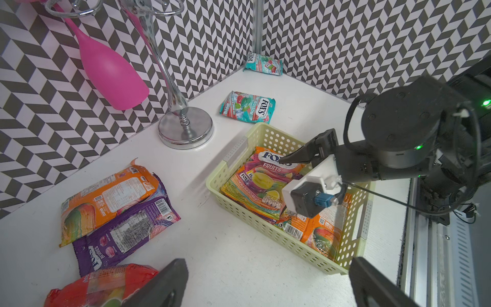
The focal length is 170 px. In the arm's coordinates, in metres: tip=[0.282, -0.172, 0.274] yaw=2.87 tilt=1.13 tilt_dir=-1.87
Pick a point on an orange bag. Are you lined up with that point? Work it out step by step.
Orange bag: at (318, 234)
Where the gripper would land if it went straight down: (250, 291)
Gap right in the image ≈ 0.132 m
Gap up in the image ≈ 0.086 m
Image right, in the arm's axes = (cos(yaw), sin(yaw)) = (cos(2.87), sin(2.87)) = (-0.963, 0.268)
Image up, in the arm's axes = (-sin(yaw), cos(yaw)) = (-0.268, -0.963)
Move = gap right × image right + gap up × image up = 0.132 × (-0.963, 0.268) + 0.086 × (-0.268, -0.963) = (-0.150, -0.047) m
New position = tip + move = (0.282, -0.172) + (-0.150, -0.047) = (0.132, -0.219) m
Length of the move = √((-0.150)² + (-0.047)²) = 0.157 m
Lined up (within 0.02 m)? 0.157 ≥ 0.02, so no
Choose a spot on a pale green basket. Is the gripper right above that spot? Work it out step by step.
Pale green basket: at (277, 235)
Where the gripper would land if it went straight down: (250, 291)
Gap right in the image ≈ 0.046 m
Gap up in the image ≈ 0.077 m
Image right, in the arm's axes = (cos(yaw), sin(yaw)) = (cos(2.87), sin(2.87)) = (-0.963, 0.268)
Image up, in the arm's axes = (-sin(yaw), cos(yaw)) = (-0.268, -0.963)
Move = gap right × image right + gap up × image up = 0.046 × (-0.963, 0.268) + 0.077 × (-0.268, -0.963) = (-0.065, -0.062) m
New position = tip + move = (0.282, -0.172) + (-0.065, -0.062) = (0.217, -0.234) m
Length of the move = √((-0.065)² + (-0.062)²) = 0.090 m
Lined up (within 0.02 m)? 0.090 ≥ 0.02, so no
